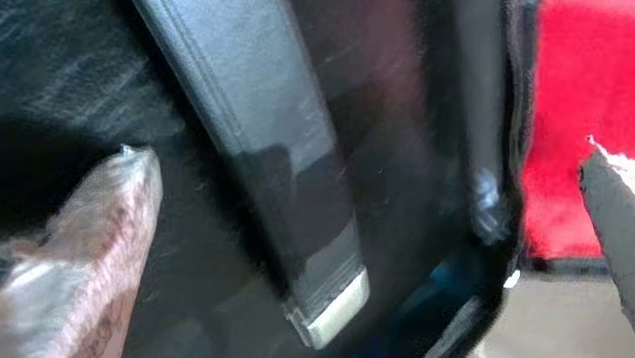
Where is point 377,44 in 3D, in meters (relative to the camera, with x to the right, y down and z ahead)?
(0.017, -0.039, 0.165)

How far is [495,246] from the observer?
0.249 meters

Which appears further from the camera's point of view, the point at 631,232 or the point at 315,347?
the point at 315,347

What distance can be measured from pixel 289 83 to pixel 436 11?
63 mm

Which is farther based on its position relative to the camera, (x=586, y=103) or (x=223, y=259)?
(x=586, y=103)

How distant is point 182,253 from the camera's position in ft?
0.471

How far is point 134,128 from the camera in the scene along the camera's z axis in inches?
4.72

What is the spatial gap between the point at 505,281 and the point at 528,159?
55 millimetres

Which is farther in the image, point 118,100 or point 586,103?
point 586,103

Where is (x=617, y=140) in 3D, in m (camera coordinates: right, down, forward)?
(0.117, -0.015, 0.216)

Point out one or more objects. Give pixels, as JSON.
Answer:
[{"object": "black case", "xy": [56, 46]}]

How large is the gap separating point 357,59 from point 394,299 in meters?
0.112

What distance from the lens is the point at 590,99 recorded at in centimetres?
21.4

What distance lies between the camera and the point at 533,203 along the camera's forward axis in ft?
0.804

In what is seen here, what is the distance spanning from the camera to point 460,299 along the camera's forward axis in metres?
0.239

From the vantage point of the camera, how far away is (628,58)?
0.199 m

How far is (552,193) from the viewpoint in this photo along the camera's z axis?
241 mm

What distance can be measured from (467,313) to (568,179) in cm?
7.2
